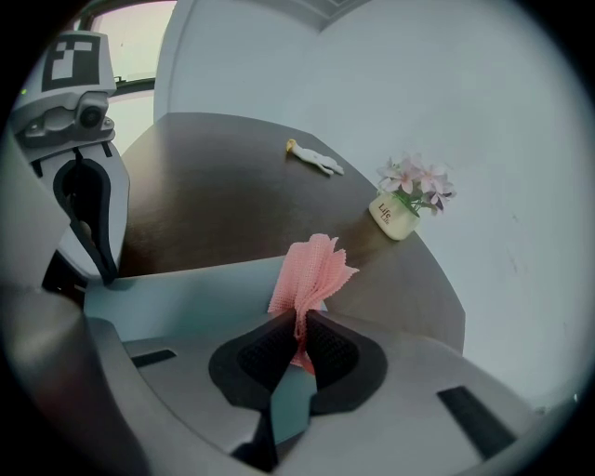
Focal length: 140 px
estimated depth of the cloth at <311, 271>: 11.5 centimetres
proximity winner the point at <359, 334> vs the notebook at <185, 298>: the point at <359, 334>
larger camera distance the point at <321, 146> or the point at <175, 265>: the point at <321, 146>
farther one between the point at <265, 330> and the point at <207, 204>: the point at <207, 204>
depth reading for the point at <324, 325>: 7.8 centimetres
dist the notebook at <185, 298> to the point at <324, 325>: 10.7 centimetres
the point at <413, 132> depth: 38.5 centimetres
real distance the point at <413, 132> to the cloth at <311, 271>: 68.1 centimetres
